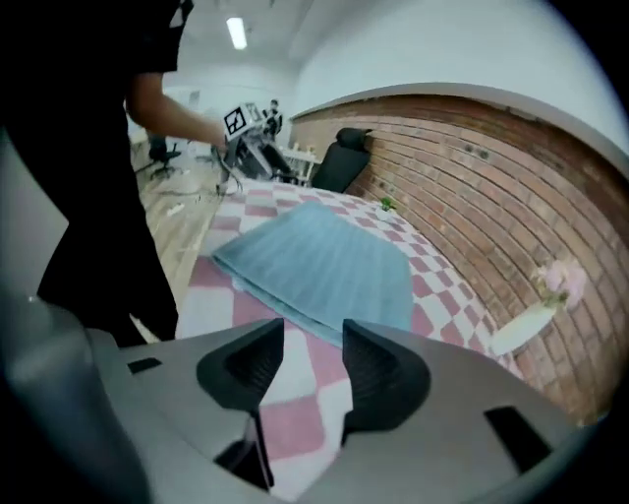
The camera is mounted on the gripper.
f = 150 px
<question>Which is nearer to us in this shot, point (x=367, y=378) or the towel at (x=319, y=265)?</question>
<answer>point (x=367, y=378)</answer>
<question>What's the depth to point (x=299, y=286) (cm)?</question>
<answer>22.8</answer>
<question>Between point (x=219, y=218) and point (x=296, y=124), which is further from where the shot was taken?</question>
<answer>point (x=296, y=124)</answer>
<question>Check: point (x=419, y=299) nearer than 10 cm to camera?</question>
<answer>No</answer>
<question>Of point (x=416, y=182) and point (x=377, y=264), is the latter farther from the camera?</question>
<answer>No</answer>
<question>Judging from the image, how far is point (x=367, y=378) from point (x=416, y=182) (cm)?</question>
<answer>85.3</answer>
